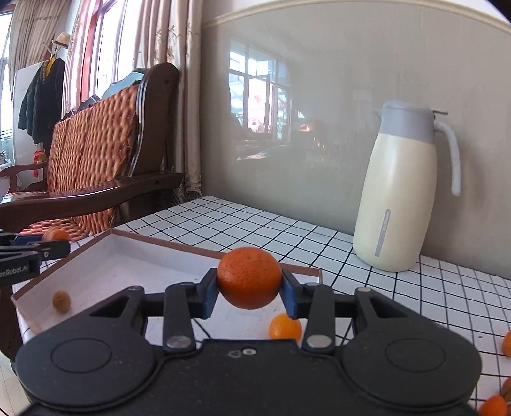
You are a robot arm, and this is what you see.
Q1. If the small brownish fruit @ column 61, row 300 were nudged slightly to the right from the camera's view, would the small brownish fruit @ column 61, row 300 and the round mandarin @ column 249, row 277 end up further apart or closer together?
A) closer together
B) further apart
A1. A)

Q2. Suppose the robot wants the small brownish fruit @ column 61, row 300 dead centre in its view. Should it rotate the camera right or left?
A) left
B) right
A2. A)

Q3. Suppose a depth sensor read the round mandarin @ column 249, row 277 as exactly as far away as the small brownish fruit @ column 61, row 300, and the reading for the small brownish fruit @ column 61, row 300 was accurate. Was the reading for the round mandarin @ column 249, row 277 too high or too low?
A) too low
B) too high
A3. B)

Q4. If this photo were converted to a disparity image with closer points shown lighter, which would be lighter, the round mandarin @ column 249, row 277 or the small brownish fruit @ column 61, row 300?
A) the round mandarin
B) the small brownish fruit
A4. A)

